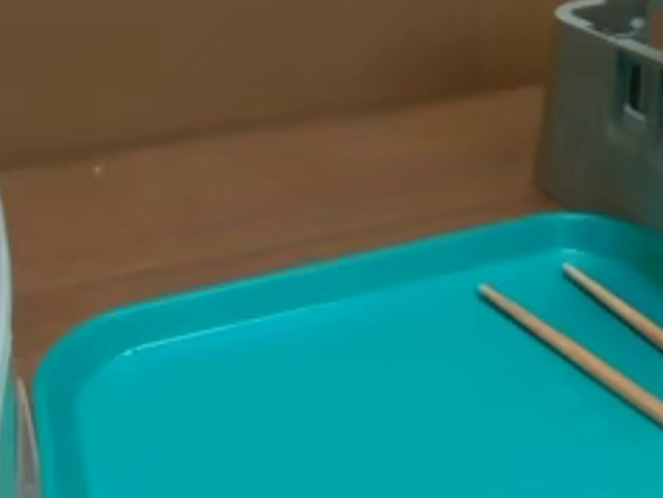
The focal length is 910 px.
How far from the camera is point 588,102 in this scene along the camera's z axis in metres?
0.490

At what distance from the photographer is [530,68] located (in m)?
0.670

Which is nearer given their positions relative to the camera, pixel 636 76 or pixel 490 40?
pixel 636 76

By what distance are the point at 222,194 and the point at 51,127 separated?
0.132 meters

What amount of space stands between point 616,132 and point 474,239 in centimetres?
9.8

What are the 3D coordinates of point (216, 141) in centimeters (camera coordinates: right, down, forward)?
(-7.7, -7.2, 61.1)

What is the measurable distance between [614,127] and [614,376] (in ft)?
0.519

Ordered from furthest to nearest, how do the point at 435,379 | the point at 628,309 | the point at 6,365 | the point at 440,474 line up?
the point at 628,309, the point at 435,379, the point at 440,474, the point at 6,365

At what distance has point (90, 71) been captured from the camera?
578mm

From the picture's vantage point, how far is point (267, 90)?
618 mm

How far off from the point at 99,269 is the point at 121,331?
8.1 centimetres

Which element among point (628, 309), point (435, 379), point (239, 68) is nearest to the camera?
point (435, 379)

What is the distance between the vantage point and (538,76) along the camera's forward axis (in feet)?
2.220

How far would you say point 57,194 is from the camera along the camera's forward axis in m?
0.555

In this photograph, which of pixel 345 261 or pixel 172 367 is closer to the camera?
pixel 172 367

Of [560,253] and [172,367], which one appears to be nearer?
[172,367]

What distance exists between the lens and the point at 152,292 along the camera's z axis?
1.492 feet

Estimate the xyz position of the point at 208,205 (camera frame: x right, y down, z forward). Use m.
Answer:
(-0.072, -0.025, 0.535)

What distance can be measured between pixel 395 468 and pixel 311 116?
1.147ft

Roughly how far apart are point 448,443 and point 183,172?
293mm

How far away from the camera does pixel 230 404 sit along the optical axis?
37.3 cm

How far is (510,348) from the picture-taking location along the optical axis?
0.395m

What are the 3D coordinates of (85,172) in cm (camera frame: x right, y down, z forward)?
(-15.7, -4.9, 58.0)
